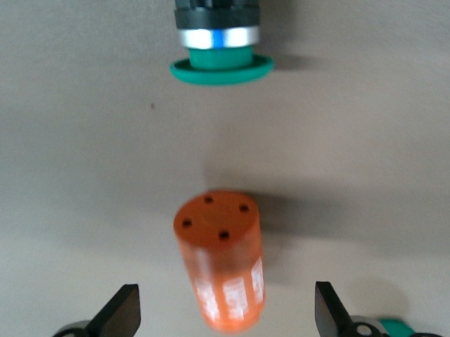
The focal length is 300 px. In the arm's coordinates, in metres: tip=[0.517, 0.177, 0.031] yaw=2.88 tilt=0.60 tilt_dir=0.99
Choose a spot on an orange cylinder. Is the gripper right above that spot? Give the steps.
Orange cylinder: at (217, 229)
Spot straight below the gripper: (229, 289)
Offset right in the image ~ -0.006 m
Offset up in the image ~ 0.036 m
Image right, in the arm's axes = (cos(yaw), sin(yaw)) = (cos(2.88), sin(2.88)) = (-0.966, 0.259)
Image up, in the arm's axes = (-sin(yaw), cos(yaw)) = (-0.259, -0.966)
Move = offset right * image right + offset up * image up = -0.006 * (-0.966, 0.259) + 0.036 * (-0.259, -0.966) = (-0.004, -0.036) m
Goal = tip + move = (0.517, 0.177) + (-0.004, -0.036) = (0.513, 0.141) m
Length of the move = sqrt((-0.004)**2 + (-0.036)**2) = 0.036 m
Lined up (within 0.02 m)? 0.036 >= 0.02, so no
